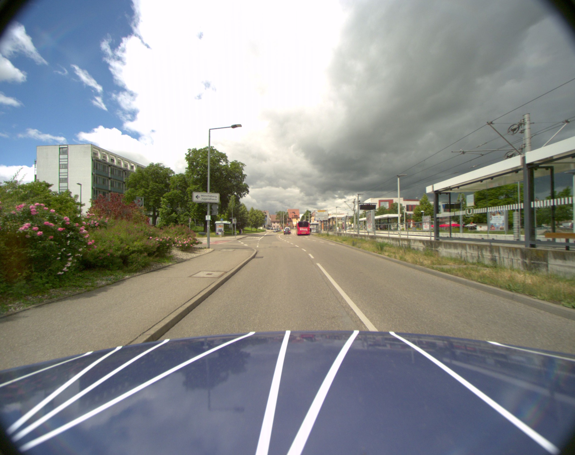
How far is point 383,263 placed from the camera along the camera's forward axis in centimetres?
910

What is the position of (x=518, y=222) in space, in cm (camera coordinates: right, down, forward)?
(1233, -41, 1083)

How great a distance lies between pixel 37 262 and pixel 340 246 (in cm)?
1622

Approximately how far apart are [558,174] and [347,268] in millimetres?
6886

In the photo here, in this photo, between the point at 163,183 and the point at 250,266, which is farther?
the point at 163,183

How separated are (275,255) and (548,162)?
10.7 m

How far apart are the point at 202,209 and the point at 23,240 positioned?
37659mm

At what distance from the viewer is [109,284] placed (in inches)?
217

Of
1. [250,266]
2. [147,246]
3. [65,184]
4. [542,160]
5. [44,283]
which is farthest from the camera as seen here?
[65,184]

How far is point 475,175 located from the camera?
281 inches

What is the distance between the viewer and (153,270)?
7345 millimetres

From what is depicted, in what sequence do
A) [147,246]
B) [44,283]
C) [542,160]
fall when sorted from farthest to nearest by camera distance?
[147,246]
[542,160]
[44,283]

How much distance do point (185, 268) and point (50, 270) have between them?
387 cm

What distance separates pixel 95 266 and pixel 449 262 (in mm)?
12088

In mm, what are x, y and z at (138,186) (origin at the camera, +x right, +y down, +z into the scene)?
(-33043, -9508, 44352)

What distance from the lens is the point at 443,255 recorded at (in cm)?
875

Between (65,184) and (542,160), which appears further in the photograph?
(65,184)

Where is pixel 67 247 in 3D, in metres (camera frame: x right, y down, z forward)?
(-5.23, 0.42, 4.77)

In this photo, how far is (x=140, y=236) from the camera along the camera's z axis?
26.0 feet

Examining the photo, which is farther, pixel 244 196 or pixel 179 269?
pixel 244 196

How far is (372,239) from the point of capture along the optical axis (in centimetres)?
1693

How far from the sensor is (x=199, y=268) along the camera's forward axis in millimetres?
7977

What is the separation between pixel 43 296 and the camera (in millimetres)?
4107
